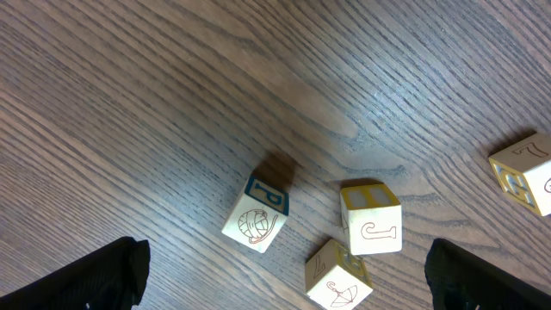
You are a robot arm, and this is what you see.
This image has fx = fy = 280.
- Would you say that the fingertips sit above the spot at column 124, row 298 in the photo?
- Yes.
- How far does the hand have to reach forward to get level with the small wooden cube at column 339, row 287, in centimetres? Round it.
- Still 5 cm.
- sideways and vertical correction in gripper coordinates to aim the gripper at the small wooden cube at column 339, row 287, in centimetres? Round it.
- Aligning the claw with the small wooden cube at column 339, row 287 in the gripper's frame takes 4 cm right and 8 cm down.
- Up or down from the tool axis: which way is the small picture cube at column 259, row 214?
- To aim directly at the small picture cube at column 259, row 214, the end effector must shift, in its own frame, down.
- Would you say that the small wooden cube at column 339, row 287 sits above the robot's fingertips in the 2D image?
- No.
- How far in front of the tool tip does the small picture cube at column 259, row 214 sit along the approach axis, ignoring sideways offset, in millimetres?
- 59 mm in the pointing direction.
